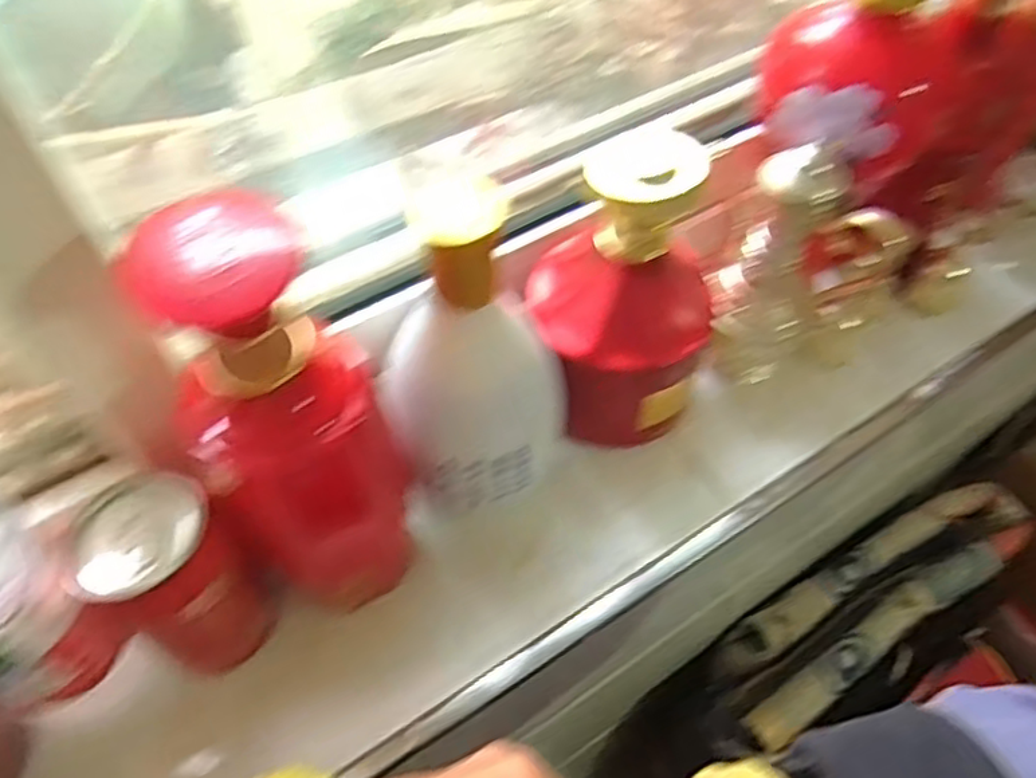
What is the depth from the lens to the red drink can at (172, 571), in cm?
36.6
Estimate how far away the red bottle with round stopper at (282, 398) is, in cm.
32.5
